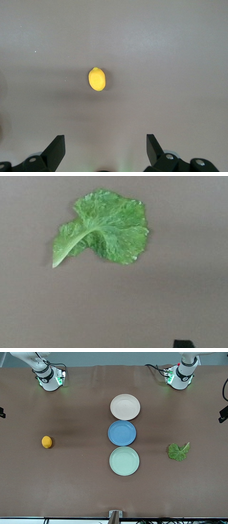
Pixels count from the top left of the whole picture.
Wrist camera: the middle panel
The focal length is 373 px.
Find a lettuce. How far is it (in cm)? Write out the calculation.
Pixel: (103, 228)
Edges: (60, 228), (147, 225)
Span in the image = sqrt((147 - 60)^2 + (228 - 225)^2) = 87 px
Physical span ≈ 14.4 cm
Distance from the camera = focal length * physical span / span in the image = 373 * 14.4 / 87 = 61.7 cm
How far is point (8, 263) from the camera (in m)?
0.620
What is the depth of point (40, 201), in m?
0.613
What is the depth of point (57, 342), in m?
0.632
